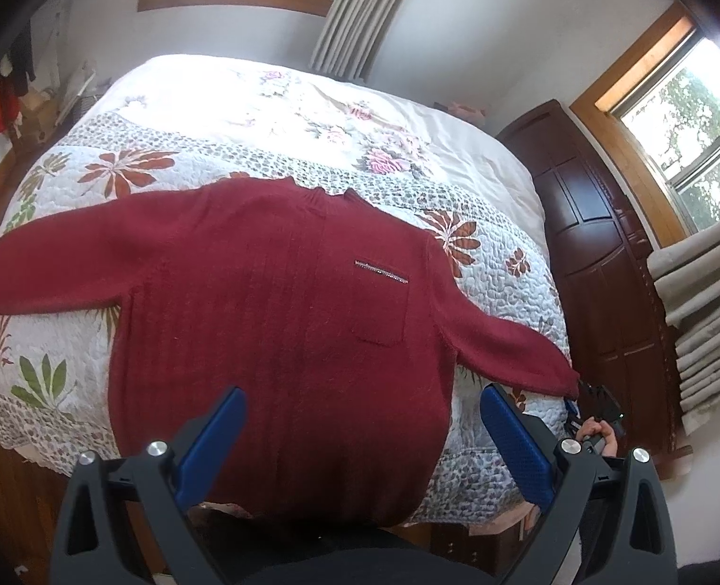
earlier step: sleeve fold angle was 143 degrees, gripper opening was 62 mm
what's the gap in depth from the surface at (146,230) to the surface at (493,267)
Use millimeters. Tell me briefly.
261 mm, approximately.
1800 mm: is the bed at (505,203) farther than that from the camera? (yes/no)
No
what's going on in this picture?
a dark red sweater is laid out on a bed with a floral quilt, with gripper fingers in the foreground and another gripper held near the end of one sleeve.
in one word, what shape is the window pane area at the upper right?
rectangular
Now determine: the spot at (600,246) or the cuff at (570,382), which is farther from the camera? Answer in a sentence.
The spot at (600,246) sits farther back.
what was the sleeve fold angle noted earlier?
the sleeve fold angle was 143 degrees.
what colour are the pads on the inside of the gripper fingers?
dark blue
